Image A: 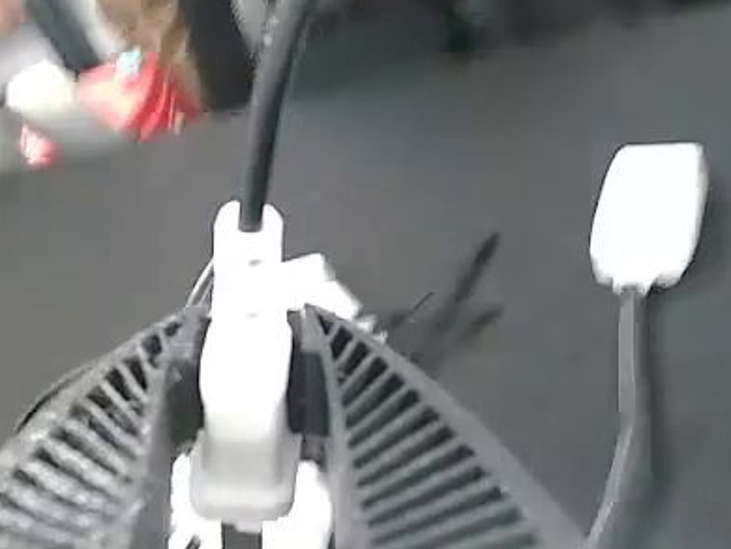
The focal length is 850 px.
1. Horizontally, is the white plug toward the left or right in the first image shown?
right
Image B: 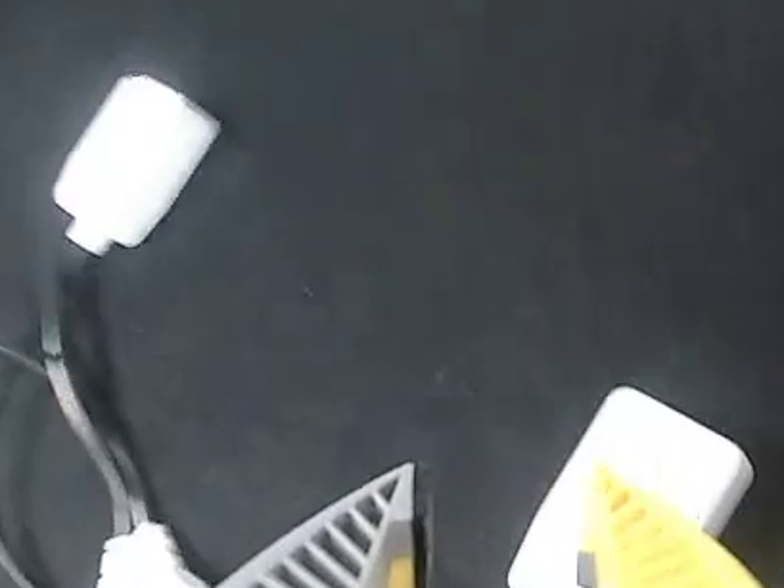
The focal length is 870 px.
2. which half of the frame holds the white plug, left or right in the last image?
left
